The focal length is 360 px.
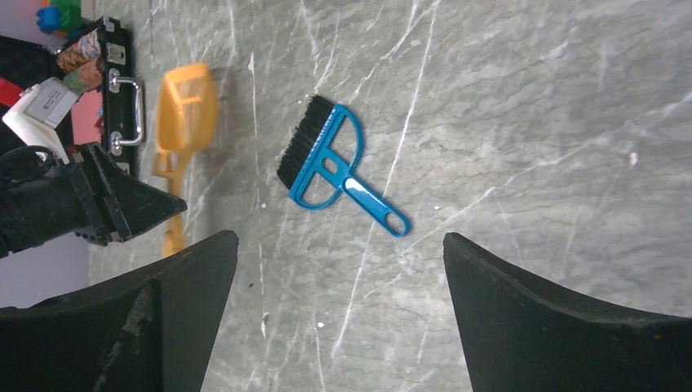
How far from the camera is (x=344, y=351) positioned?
13.43 inches

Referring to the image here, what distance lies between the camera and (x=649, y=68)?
209 mm

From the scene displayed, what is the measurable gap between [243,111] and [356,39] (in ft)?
0.541

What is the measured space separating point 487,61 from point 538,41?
0.113 ft

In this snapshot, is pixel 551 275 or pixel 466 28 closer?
pixel 551 275

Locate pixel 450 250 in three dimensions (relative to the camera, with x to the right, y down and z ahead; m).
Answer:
(0.039, 0.023, 0.143)

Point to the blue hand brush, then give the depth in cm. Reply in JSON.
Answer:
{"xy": [343, 186], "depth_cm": 33.3}

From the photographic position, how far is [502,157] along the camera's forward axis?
25.6 centimetres

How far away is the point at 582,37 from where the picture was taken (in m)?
0.227

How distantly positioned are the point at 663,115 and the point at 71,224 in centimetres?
46.3

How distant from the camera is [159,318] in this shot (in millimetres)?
91

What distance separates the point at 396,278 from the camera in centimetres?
30.7

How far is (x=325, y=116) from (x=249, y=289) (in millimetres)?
223

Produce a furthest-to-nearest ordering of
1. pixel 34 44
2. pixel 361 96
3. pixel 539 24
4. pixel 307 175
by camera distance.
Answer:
pixel 34 44
pixel 307 175
pixel 361 96
pixel 539 24

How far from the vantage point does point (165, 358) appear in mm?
95

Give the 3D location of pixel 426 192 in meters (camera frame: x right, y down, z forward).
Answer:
(0.060, -0.002, 0.290)

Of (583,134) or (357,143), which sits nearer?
(583,134)

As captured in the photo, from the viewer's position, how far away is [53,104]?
31.6cm
